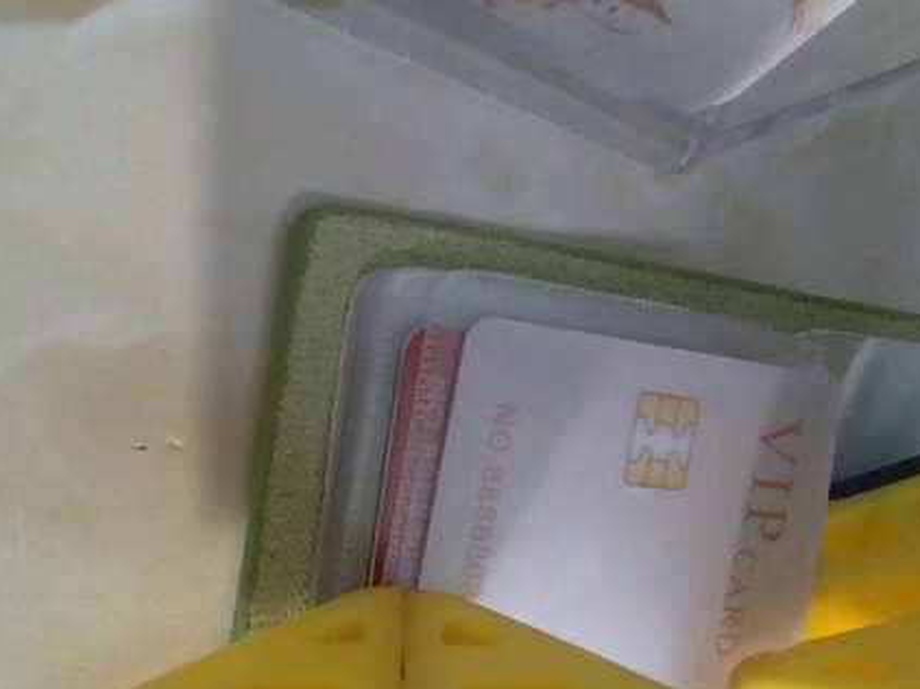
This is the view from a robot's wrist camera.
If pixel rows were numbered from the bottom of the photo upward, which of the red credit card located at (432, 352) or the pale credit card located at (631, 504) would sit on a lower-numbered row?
The pale credit card
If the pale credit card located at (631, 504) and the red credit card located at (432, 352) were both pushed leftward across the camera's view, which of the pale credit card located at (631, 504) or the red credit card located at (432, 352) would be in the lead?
The red credit card
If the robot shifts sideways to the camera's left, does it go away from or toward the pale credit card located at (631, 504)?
Away from
